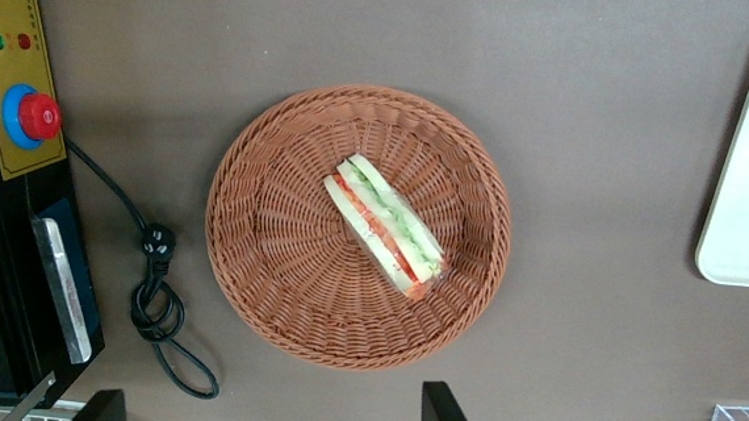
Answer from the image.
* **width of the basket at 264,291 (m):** 0.29
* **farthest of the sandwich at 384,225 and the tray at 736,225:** tray
